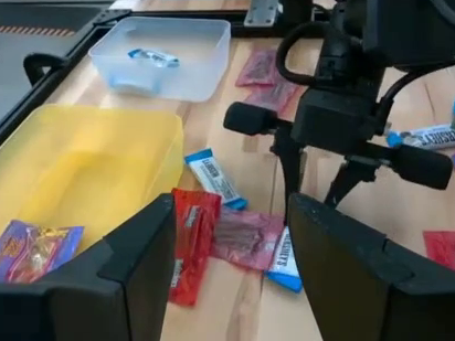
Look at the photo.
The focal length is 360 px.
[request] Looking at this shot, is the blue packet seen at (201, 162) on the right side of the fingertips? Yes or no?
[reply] no
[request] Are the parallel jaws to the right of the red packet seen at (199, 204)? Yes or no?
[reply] yes
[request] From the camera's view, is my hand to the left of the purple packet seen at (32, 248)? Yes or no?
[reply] no
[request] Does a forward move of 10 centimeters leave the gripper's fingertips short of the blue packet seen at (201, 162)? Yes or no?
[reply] yes
